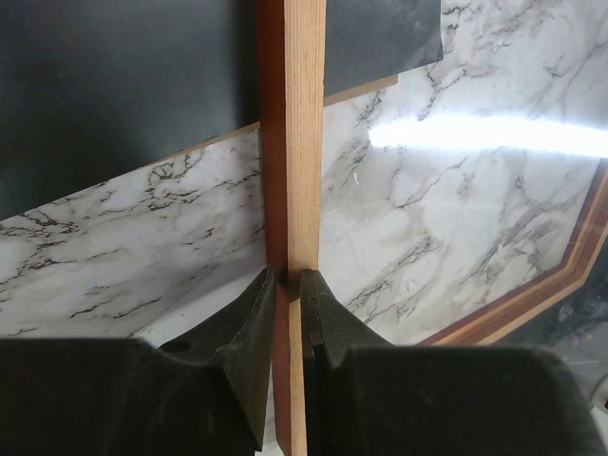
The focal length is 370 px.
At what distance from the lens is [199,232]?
140mm

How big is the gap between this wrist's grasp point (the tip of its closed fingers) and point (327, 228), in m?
0.036

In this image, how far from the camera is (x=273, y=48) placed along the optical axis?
4.41 inches

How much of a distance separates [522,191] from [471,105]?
10.0 centimetres

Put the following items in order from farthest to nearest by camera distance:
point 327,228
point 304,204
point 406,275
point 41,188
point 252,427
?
point 406,275 → point 327,228 → point 304,204 → point 41,188 → point 252,427

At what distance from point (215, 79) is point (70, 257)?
74mm

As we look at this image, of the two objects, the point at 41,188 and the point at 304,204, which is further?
the point at 304,204

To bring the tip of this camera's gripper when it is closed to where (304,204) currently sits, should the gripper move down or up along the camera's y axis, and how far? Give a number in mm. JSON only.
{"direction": "up", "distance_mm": 29}

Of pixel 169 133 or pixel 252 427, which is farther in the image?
pixel 169 133

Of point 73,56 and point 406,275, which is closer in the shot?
point 73,56

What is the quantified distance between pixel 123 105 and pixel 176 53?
21mm

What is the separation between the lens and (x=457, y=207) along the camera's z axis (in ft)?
0.736

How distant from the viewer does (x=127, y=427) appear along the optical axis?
3.2 centimetres

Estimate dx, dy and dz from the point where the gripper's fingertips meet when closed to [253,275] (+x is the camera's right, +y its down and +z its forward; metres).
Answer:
(-0.017, 0.000, 0.013)

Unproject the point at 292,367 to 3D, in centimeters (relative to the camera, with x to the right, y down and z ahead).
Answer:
(-0.7, 6.1, 16.8)

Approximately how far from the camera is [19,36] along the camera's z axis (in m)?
0.089

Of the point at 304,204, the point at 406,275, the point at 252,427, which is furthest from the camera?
the point at 406,275

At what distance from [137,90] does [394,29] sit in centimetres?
10.0

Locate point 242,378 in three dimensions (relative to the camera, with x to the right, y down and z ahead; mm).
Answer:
(-12, 28, 71)

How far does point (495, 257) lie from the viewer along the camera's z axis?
27.9 centimetres

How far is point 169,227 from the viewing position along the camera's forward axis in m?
0.132

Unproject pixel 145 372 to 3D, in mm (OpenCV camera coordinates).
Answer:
(-16, 14, 36)

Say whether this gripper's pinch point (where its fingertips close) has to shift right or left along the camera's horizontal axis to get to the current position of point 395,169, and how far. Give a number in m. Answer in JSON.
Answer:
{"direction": "right", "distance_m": 0.050}

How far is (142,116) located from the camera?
0.360ft

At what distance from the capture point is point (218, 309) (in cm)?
15.9

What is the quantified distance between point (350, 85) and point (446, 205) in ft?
0.347

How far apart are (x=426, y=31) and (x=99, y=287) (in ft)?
0.531
